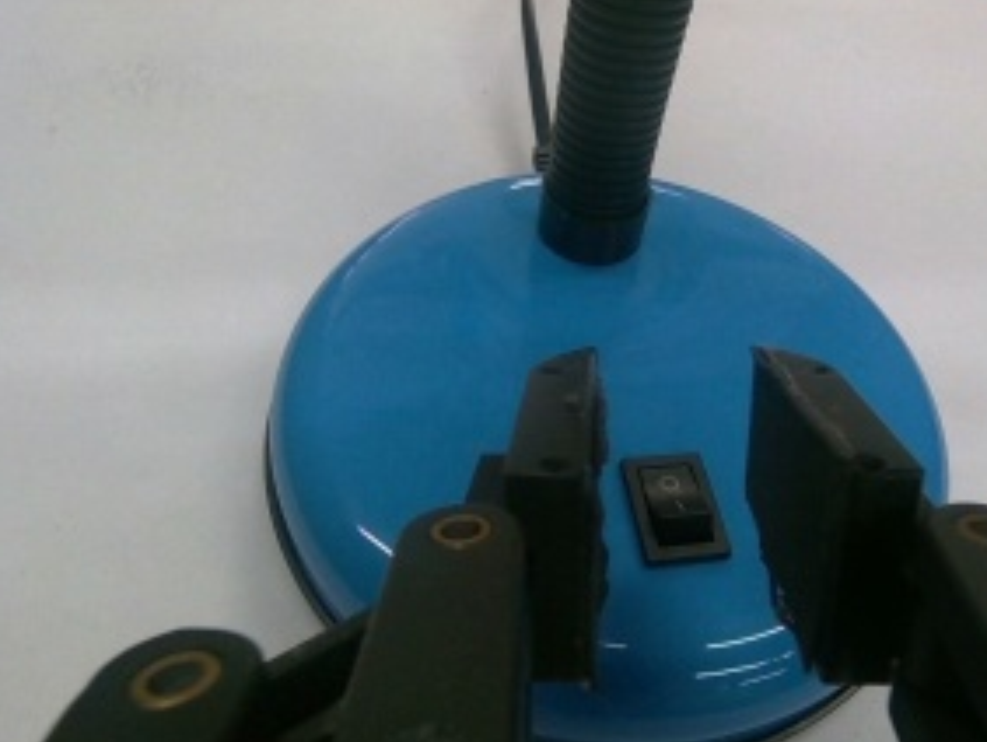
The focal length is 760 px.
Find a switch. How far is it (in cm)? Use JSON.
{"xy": [673, 502], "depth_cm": 13.0}
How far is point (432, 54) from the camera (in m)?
0.26
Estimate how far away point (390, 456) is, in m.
0.13
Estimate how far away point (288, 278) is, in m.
0.19
